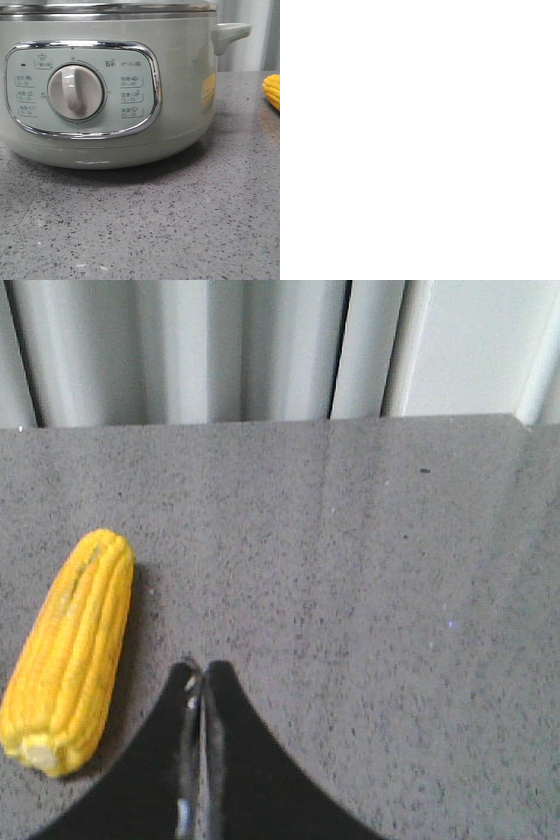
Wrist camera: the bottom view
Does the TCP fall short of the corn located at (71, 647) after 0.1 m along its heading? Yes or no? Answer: yes
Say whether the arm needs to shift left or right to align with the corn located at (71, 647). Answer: left
